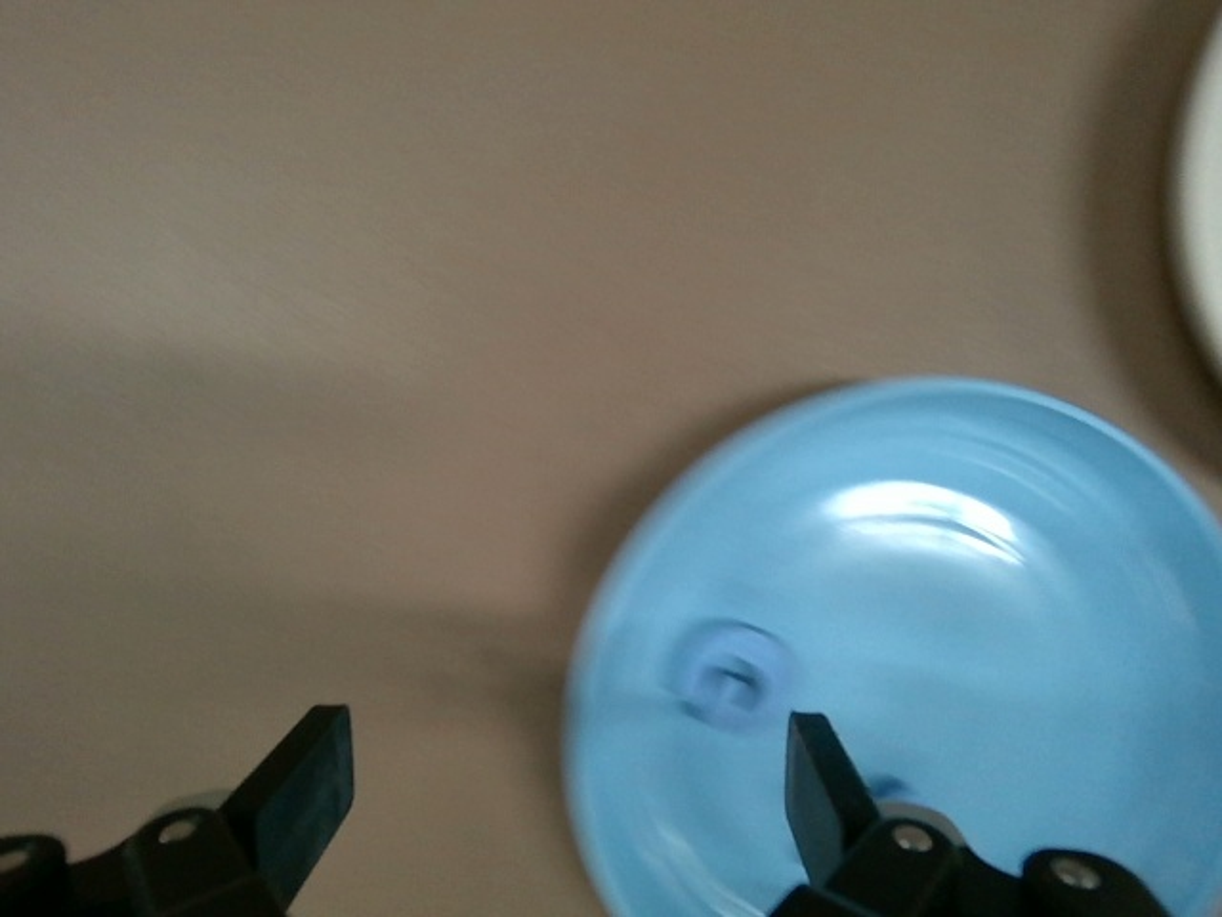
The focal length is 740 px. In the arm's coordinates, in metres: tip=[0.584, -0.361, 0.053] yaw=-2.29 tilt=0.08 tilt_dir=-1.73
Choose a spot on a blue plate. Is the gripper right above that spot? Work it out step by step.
Blue plate: at (944, 564)
Spot straight below the gripper: (569, 690)
Error right in the image ≈ 0.112 m
Error up in the image ≈ 0.028 m
Image right, in the arm's axes = (cos(yaw), sin(yaw)) = (cos(-2.29), sin(-2.29)) = (-0.659, -0.752)
Image up, in the arm's axes = (-sin(yaw), cos(yaw)) = (0.752, -0.659)
Move = error right × image right + error up × image up = 0.112 × (-0.659, -0.752) + 0.028 × (0.752, -0.659) = (-0.053, -0.103) m
Goal = tip + move = (0.584, -0.361) + (-0.053, -0.103) = (0.531, -0.464) m
Distance to move = √((-0.053)² + (-0.103)²) = 0.116 m
Lined up (within 0.02 m)? 0.116 ≥ 0.02, so no
